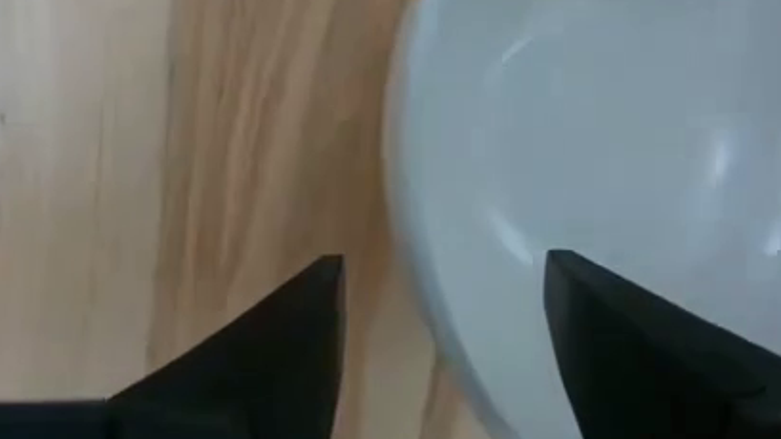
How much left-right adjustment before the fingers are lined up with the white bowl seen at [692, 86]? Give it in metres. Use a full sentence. In the left-right direction, the white bowl seen at [692, 86] is displaced from the claw by 0.07 m right.
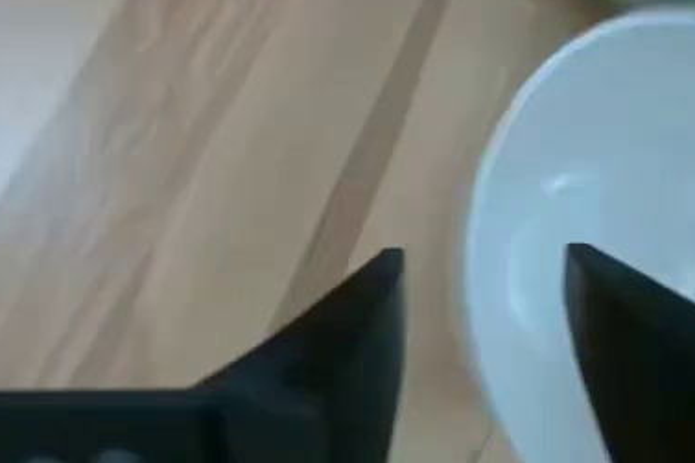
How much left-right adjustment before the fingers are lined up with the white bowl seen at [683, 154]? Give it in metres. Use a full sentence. In the left-right direction, the white bowl seen at [683, 154] is displaced from the claw by 0.08 m right.
